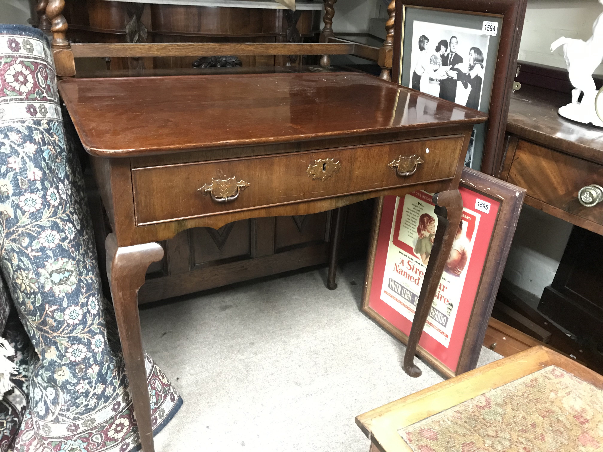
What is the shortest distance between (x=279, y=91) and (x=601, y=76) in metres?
0.92

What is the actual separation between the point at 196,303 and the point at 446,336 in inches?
31.8

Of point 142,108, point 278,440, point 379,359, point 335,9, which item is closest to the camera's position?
point 142,108

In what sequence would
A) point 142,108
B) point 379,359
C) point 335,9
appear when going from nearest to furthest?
point 142,108, point 379,359, point 335,9

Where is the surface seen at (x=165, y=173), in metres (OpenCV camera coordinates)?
(-0.21, -0.08, 0.76)

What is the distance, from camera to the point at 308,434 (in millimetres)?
1170

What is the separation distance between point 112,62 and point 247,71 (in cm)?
55

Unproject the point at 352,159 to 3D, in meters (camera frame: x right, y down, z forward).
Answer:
(0.10, -0.13, 0.93)

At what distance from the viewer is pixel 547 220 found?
5.55ft

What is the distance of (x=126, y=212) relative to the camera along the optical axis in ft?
2.51

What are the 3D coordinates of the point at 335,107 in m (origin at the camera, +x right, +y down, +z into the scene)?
(0.07, -0.25, 1.02)

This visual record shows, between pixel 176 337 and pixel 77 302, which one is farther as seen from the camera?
pixel 176 337

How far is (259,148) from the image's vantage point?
82cm

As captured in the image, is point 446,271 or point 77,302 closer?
point 77,302

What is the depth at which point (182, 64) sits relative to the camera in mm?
1712

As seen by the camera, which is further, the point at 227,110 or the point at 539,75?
the point at 539,75

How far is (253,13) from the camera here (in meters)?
1.77

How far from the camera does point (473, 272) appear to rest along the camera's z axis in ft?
4.02

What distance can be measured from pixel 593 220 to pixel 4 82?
3.82 ft

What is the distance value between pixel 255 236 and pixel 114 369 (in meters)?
0.69

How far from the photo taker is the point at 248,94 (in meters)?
1.07

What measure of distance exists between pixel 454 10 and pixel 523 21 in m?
0.17

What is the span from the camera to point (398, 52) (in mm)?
1265
